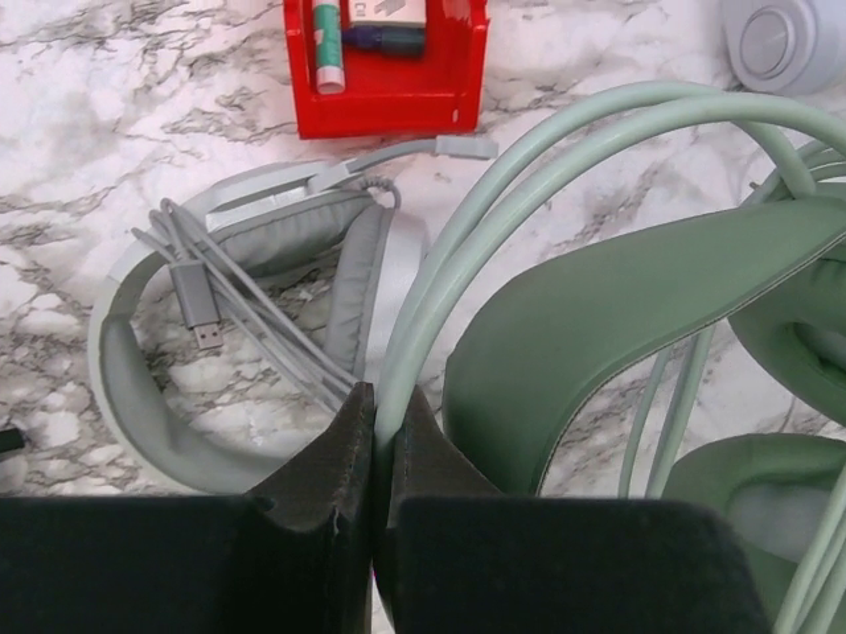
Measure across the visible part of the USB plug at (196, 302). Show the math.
True size ≈ 4.7 cm
Endpoints: (185, 261), (210, 348)
Size in pixels = √((210 - 185)² + (348 - 261)²) = 91 px
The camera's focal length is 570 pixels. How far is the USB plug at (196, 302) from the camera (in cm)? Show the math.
Depth = focal length × true size / size in pixels = 570 × 4.7 / 91 = 29.4 cm
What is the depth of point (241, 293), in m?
0.304
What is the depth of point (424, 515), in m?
0.033
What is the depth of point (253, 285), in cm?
29.3
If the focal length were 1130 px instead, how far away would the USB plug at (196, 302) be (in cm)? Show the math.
Depth = focal length × true size / size in pixels = 1130 × 4.7 / 91 = 58.4 cm
